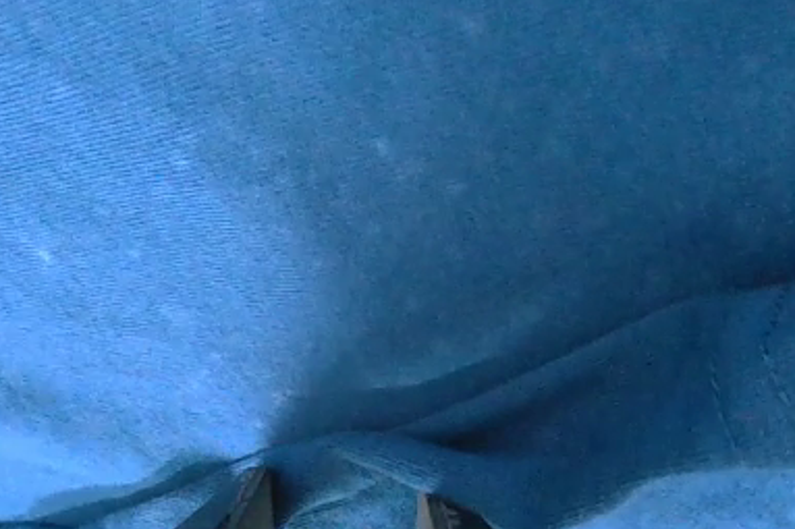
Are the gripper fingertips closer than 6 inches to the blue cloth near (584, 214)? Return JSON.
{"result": true}
